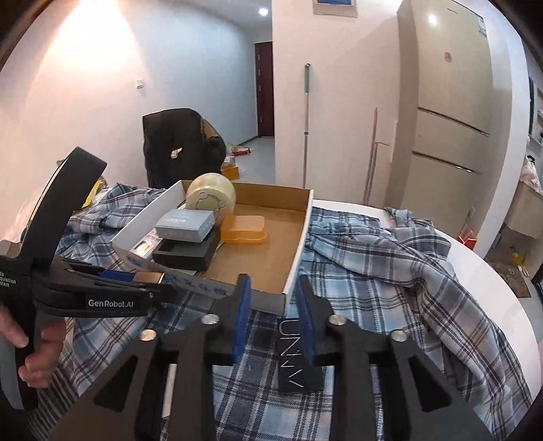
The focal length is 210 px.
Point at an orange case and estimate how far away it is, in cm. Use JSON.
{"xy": [243, 229], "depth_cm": 26.6}
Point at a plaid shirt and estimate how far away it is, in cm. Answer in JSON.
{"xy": [390, 271], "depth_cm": 20.6}
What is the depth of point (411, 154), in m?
0.900
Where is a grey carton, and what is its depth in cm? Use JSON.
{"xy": [185, 224], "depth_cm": 23.3}
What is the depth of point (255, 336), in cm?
17.2
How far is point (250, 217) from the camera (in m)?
0.287
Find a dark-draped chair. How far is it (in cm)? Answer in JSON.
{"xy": [179, 145], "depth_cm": 129.6}
